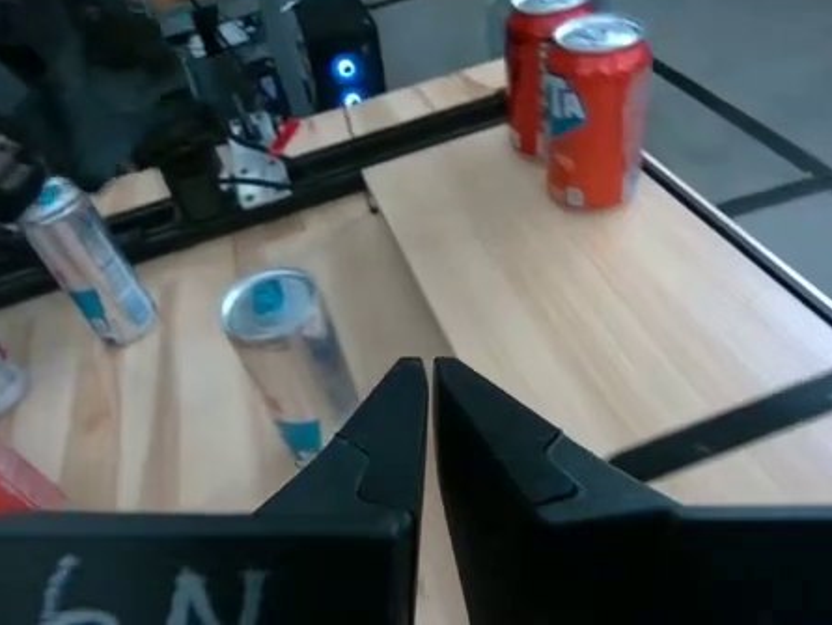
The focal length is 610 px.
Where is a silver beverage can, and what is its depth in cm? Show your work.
Location: (68, 232)
Edge pixels: (58, 283), (115, 244)
Size in pixels = sqrt((115 - 58)^2 + (283 - 244)^2) = 69 px
Real size ≈ 5.1 cm
Distance = focal length * real size / size in pixels = 610 * 5.1 / 69 = 45.1 cm
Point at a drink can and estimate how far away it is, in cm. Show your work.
Location: (597, 62)
Edge pixels: (585, 207), (604, 14)
Size in pixels = sqrt((604 - 585)^2 + (207 - 14)^2) = 194 px
Real size ≈ 12.6 cm
Distance = focal length * real size / size in pixels = 610 * 12.6 / 194 = 39.6 cm
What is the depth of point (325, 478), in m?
0.06
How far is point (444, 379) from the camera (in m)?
0.09
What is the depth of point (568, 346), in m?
0.36
